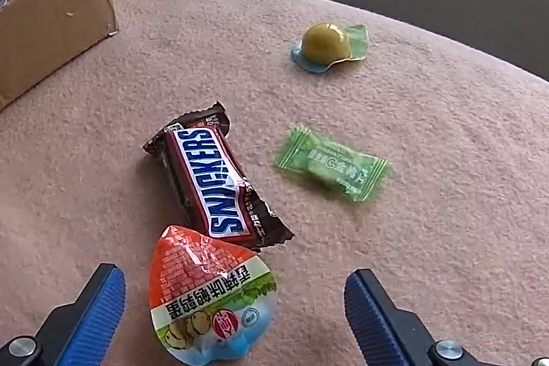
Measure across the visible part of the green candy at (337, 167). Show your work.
Physical size ≈ 4.5 cm
Endpoints: (284, 145), (378, 184)
Size in pixels = √((378 - 284)² + (184 - 145)²) = 102 px
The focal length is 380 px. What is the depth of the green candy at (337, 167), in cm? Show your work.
Depth = focal length × physical size / size in pixels = 380 × 4.5 / 102 = 16.8 cm
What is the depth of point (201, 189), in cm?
14.0
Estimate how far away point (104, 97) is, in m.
0.21
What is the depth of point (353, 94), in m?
0.19
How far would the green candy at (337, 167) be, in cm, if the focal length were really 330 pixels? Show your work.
Depth = focal length × physical size / size in pixels = 330 × 4.5 / 102 = 14.6 cm
